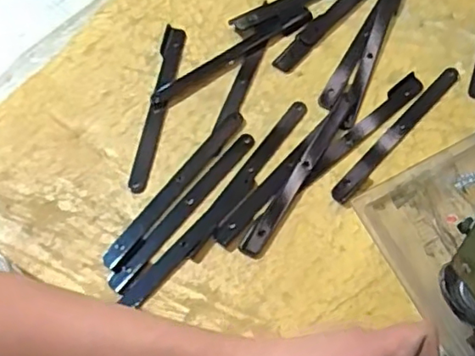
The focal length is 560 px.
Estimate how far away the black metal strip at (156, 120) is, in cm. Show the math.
Edges: (176, 28), (137, 193)
Physical size ~ 19.2 cm
Apparent size = sqrt((176 - 137)**2 + (193 - 28)**2) = 170 px
Distance = focal length * physical size / apparent size = 560 * 19.2 / 170 = 63.2 cm
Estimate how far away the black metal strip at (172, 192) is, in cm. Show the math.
Edges: (238, 114), (106, 267)
Physical size ~ 21.4 cm
Apparent size = sqrt((238 - 106)**2 + (267 - 114)**2) = 202 px
Distance = focal length * physical size / apparent size = 560 * 21.4 / 202 = 59.3 cm
